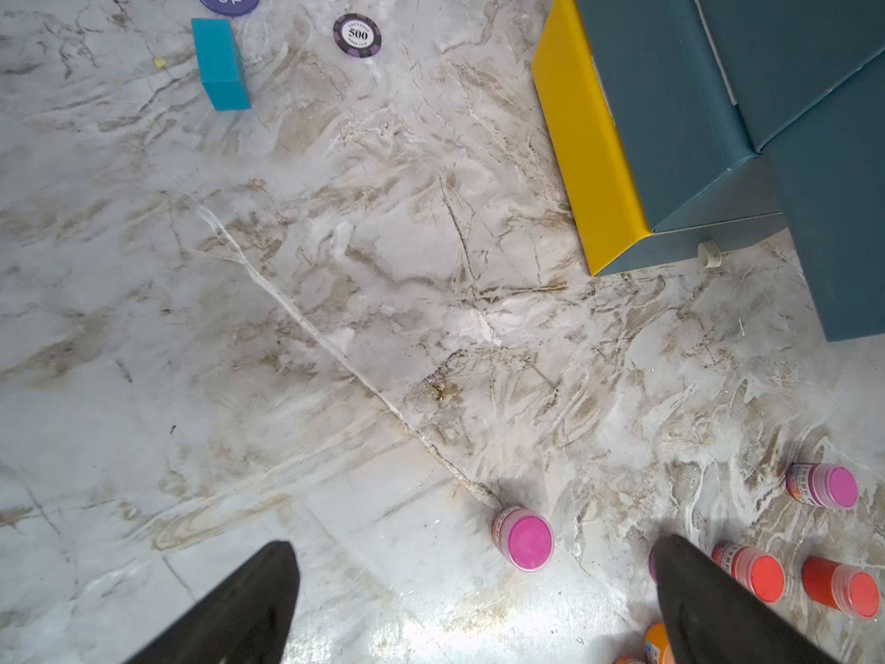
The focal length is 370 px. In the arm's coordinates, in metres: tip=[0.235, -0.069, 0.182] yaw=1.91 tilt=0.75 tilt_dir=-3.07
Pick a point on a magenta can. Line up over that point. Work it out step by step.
Magenta can: pixel (523, 538)
Where the gripper would land: (415, 487)
Offset right in the picture: about 0.066 m
Offset up in the picture: about -0.026 m
Picture right, in the arm's axes = (cos(yaw), sin(yaw)) = (cos(1.91), sin(1.91)) = (-0.333, 0.943)
Picture up, in the arm's axes = (-sin(yaw), cos(yaw)) = (-0.943, -0.333)
Move = offset right * picture right + offset up * picture up = 0.066 * (-0.333, 0.943) + (-0.026) * (-0.943, -0.333) = (0.003, 0.071) m
New position = tip + move = (0.235, -0.069) + (0.003, 0.071) = (0.238, 0.002) m
Length of the move = sqrt(0.003^2 + 0.071^2) = 0.071 m
Lined up to begin with (within 0.02 m)? 0.071 >= 0.02, so no
